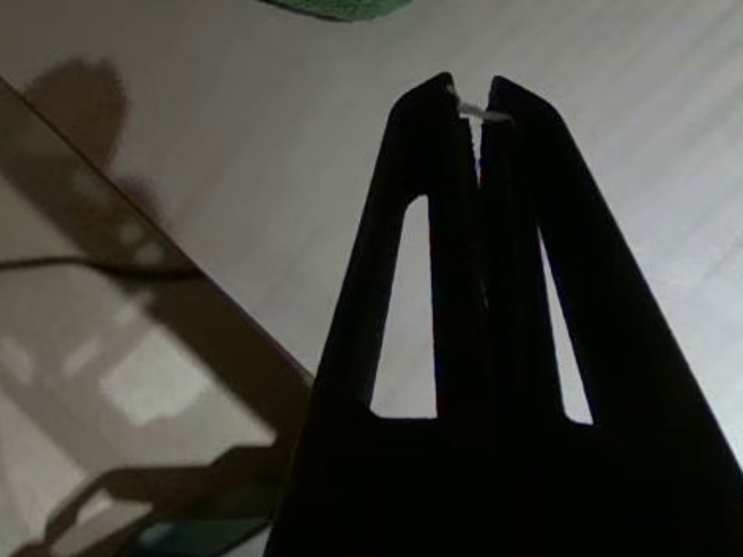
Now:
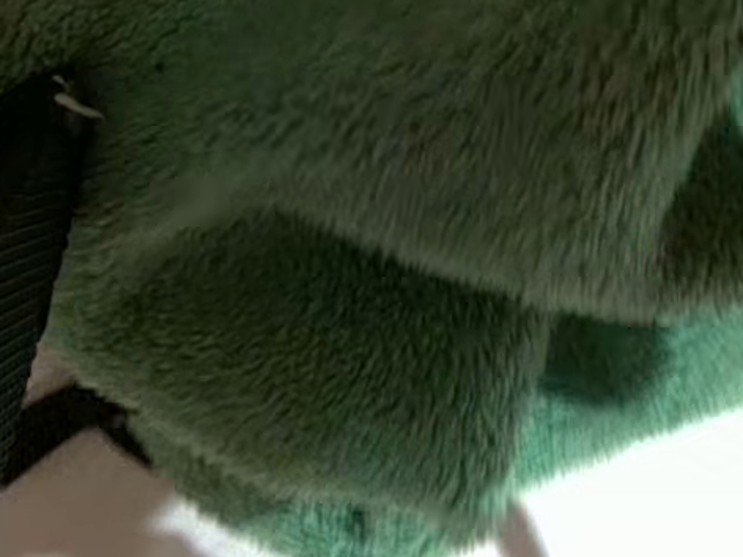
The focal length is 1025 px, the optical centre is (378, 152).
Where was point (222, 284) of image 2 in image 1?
out of view
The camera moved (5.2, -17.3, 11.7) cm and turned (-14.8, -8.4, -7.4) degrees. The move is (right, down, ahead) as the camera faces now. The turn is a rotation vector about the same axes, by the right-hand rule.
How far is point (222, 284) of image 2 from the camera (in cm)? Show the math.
Match in image 1: out of view, so can't triangulate
Depth ≈ 10.8 cm
